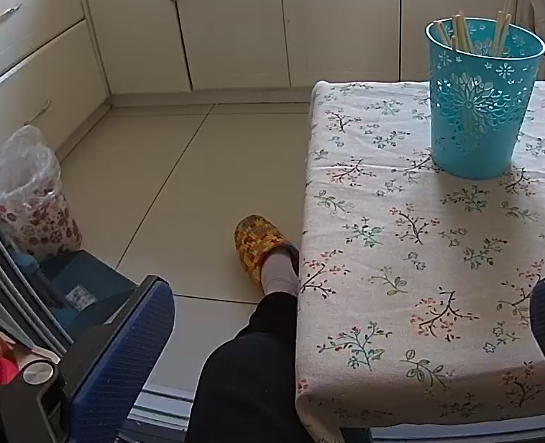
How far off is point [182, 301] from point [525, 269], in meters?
0.748 m.
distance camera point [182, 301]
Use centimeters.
96.0 cm.
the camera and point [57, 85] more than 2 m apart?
No.
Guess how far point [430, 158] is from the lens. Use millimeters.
512 mm.
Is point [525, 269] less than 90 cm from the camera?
Yes.
